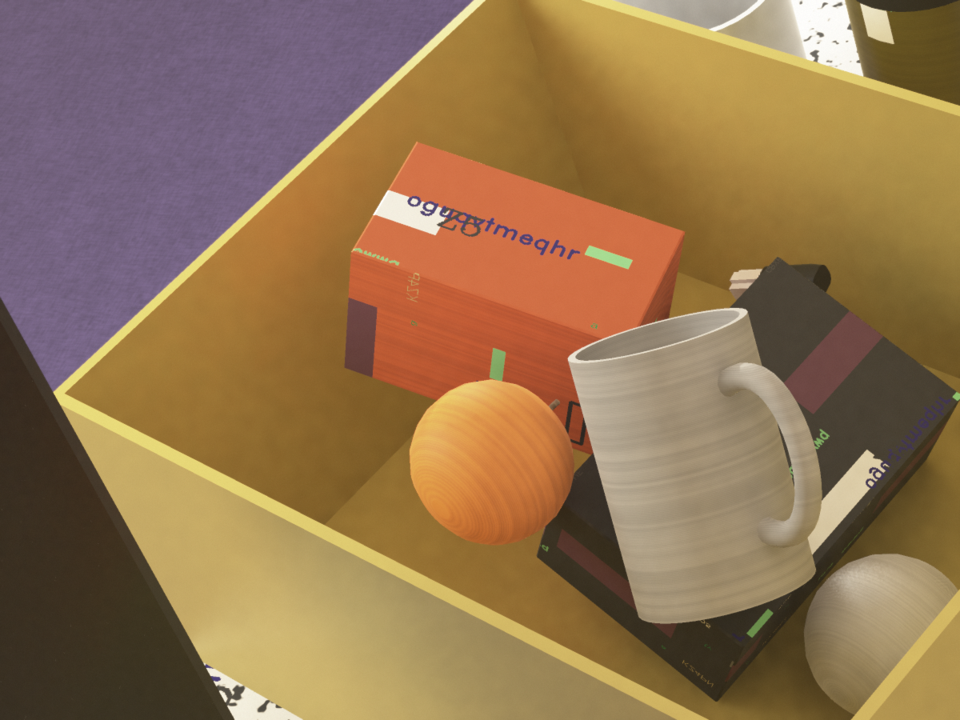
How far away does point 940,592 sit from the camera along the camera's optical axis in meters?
1.091

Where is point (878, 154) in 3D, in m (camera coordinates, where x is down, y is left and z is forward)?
(-0.086, -0.167, 1.171)

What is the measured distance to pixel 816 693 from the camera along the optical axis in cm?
114.4

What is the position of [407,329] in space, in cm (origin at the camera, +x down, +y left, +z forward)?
(-1.3, 3.0, 116.3)

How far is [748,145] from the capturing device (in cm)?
123.3

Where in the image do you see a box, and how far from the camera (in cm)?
[498,282], 113.6 cm

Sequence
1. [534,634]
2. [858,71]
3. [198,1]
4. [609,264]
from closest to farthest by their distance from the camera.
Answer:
1. [534,634]
2. [609,264]
3. [858,71]
4. [198,1]

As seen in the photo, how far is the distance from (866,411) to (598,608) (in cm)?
15.0

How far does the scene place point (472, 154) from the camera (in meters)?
1.291

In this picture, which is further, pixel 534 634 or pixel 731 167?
pixel 731 167

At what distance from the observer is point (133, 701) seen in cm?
99.6

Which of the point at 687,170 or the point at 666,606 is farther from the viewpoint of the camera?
the point at 687,170

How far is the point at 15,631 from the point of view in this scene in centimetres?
90.8

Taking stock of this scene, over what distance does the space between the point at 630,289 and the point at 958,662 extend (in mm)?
253

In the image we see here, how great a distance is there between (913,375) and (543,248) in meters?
0.164

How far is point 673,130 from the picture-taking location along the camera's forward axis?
4.154 ft

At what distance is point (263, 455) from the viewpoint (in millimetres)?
1252

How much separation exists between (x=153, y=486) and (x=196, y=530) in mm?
25
